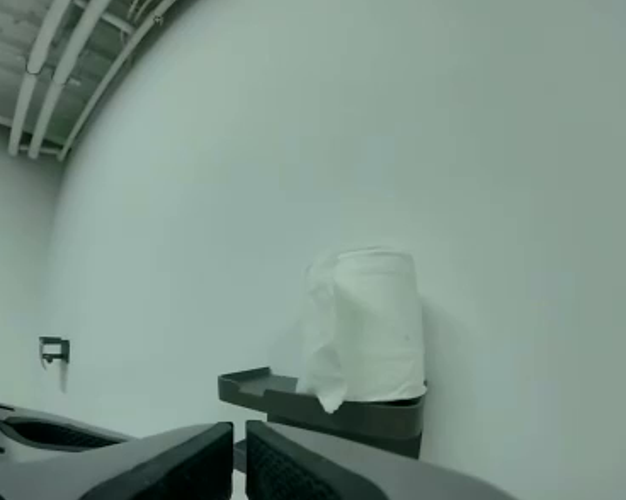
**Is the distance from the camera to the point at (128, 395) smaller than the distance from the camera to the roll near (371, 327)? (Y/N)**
N

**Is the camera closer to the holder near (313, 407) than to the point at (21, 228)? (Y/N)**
Y

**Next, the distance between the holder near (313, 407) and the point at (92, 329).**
roughly 758 millimeters

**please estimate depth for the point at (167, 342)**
roughly 366 millimeters

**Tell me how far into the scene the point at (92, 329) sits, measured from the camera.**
roughly 541 millimeters

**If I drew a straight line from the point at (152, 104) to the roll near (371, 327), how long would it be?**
roughly 901 millimeters

